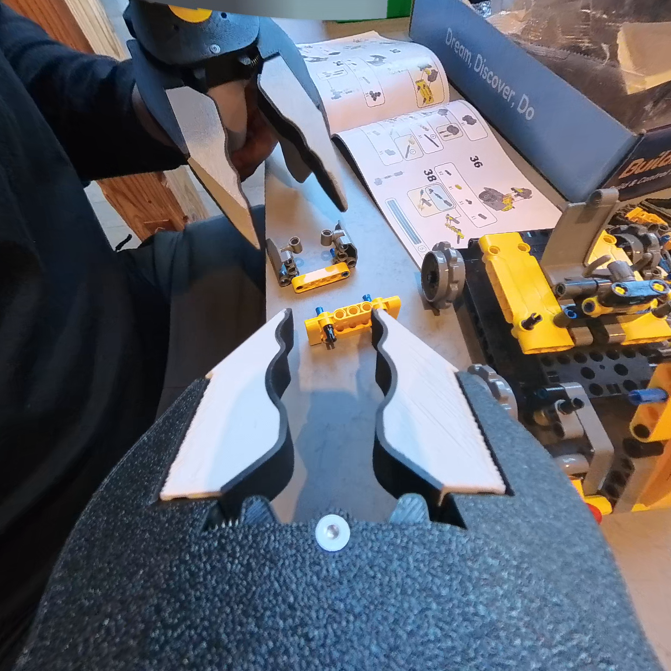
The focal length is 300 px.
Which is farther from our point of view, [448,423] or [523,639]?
[448,423]

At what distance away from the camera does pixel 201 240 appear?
0.34 m

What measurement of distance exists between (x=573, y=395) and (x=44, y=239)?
309 millimetres

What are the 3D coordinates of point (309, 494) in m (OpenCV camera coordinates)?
(-0.013, 0.080, 0.147)

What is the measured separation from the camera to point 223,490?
2.41 inches

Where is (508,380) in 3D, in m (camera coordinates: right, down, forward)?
(0.088, 0.023, 0.150)

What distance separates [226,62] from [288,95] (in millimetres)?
41

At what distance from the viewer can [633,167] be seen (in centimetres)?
20.1

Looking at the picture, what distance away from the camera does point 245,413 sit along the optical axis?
3.13 inches

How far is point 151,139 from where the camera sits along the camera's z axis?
0.927ft

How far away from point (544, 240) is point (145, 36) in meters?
0.26

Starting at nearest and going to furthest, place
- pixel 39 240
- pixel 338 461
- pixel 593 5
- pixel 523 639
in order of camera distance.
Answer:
pixel 523 639 < pixel 338 461 < pixel 39 240 < pixel 593 5

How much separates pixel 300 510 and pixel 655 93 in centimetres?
32.7

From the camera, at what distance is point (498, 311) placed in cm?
16.6

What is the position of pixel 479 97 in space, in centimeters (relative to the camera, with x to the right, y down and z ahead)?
(13.9, -22.9, 29.4)

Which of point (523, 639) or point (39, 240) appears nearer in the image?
point (523, 639)

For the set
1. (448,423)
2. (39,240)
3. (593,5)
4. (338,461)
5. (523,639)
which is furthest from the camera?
(593,5)

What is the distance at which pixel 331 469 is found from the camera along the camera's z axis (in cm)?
15.2

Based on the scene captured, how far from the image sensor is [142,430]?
23.5cm

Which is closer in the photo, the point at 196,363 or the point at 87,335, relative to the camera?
the point at 87,335

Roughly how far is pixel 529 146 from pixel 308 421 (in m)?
0.29

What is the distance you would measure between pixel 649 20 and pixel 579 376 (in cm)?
30.3

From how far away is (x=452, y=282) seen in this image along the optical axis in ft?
0.55
